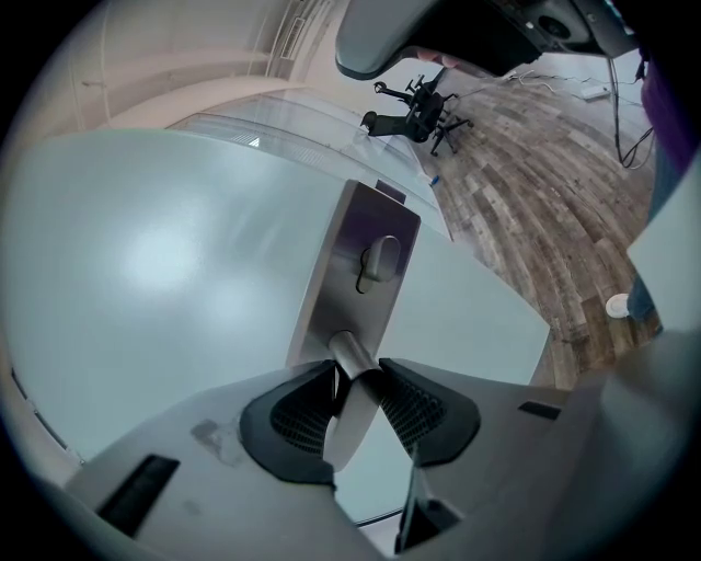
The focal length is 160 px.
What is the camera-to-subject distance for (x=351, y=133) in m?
1.494

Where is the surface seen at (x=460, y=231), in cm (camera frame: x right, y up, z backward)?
(90.8, 40.1, -123.1)

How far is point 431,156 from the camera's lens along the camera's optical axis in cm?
189.0

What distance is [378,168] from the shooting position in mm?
1323

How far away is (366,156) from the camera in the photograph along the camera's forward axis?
134.4 cm

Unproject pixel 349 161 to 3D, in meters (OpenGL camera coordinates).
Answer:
(-0.022, 0.939, -1.164)

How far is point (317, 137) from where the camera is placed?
3.708ft

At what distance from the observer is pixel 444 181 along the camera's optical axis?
5.098ft

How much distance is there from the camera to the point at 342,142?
1271 mm

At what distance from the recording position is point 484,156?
106.0 cm

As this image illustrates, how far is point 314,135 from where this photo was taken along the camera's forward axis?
113.8cm

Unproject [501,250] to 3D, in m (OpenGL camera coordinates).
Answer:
(0.970, 0.189, -0.866)
